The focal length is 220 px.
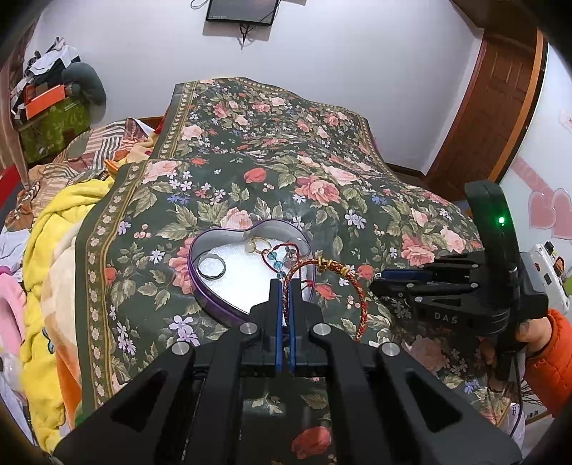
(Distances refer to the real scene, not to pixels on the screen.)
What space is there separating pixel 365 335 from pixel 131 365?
19.8 cm

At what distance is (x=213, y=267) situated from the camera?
0.518 feet

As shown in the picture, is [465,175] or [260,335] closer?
[260,335]

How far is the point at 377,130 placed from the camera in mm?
1638

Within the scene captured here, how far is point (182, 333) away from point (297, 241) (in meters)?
0.12

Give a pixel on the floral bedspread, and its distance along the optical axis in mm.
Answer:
(272, 172), 265 mm

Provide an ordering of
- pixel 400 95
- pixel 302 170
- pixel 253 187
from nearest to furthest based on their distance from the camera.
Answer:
pixel 253 187, pixel 302 170, pixel 400 95

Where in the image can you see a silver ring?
[212, 267]

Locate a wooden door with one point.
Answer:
(493,107)

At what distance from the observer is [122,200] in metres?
0.21

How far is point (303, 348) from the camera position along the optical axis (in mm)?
72

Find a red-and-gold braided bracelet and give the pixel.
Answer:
[338,267]

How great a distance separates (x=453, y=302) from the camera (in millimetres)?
125

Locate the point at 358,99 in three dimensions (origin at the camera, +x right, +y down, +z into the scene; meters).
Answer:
(0.551, -1.004, 1.406)

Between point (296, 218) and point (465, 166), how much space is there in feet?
6.88

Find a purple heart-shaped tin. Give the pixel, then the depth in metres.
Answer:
(200, 283), 0.135 metres

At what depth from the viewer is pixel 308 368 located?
0.214 feet

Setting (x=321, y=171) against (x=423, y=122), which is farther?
(x=423, y=122)

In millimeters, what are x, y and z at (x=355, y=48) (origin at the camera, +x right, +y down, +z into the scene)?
(479, -1268, 1084)

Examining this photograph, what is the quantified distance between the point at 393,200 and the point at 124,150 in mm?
883

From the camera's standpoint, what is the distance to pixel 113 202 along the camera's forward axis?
206mm

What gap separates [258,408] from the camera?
10.6 centimetres
